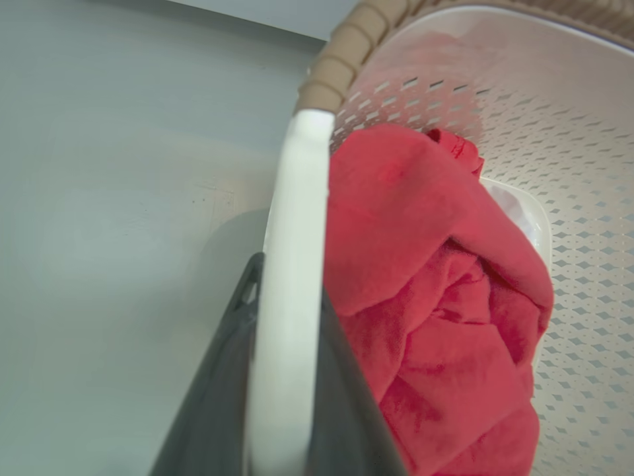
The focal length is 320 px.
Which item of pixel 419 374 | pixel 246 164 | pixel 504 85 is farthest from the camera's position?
pixel 246 164

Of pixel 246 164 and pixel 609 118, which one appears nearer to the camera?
pixel 609 118

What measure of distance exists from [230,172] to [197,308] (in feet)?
0.314

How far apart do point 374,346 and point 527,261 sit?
0.234 ft

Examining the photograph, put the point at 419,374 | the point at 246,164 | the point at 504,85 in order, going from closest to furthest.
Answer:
the point at 419,374 → the point at 504,85 → the point at 246,164

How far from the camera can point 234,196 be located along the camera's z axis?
218 millimetres

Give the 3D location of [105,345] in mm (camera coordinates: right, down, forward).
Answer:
(-135, 69, 188)

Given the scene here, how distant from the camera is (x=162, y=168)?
0.656ft

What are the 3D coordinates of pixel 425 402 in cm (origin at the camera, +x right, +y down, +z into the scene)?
(3.9, 5.9, 11.7)

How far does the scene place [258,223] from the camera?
0.225 m

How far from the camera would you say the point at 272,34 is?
8.91 inches

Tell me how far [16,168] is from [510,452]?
0.963 ft

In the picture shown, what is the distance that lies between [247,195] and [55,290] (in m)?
0.136

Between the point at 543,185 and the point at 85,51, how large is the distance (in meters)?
0.322

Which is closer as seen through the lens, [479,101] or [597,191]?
[479,101]

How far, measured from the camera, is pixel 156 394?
19.9 centimetres

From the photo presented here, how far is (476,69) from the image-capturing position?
0.467 ft

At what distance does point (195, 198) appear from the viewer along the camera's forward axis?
0.208 m

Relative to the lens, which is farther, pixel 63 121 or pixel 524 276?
pixel 63 121

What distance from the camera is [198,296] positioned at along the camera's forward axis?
0.688 ft

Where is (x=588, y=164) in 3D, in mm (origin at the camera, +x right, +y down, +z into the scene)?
(167, -45, 215)

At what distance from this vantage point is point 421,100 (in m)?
0.161

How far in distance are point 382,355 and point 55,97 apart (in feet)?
0.748
